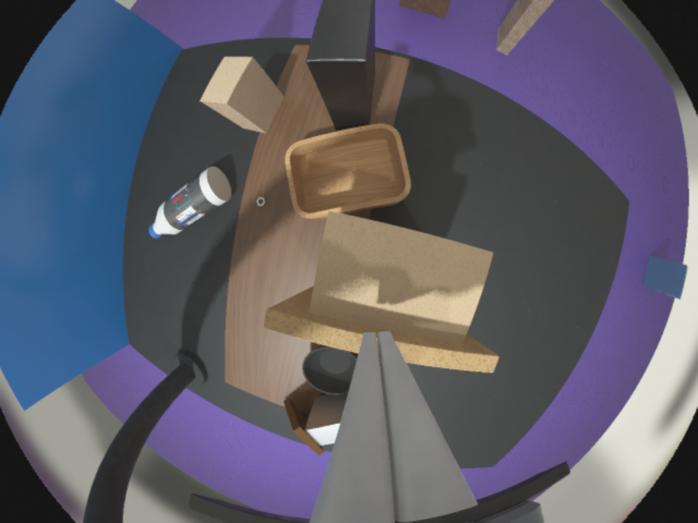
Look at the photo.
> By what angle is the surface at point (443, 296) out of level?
about 0°
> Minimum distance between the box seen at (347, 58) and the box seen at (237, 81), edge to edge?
about 9.2cm
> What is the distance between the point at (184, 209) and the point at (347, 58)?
about 30.4cm
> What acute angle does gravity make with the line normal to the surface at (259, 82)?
about 90°
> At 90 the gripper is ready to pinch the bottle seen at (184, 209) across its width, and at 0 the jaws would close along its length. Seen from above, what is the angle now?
about 19°
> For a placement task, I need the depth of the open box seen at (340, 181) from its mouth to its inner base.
about 4.2cm
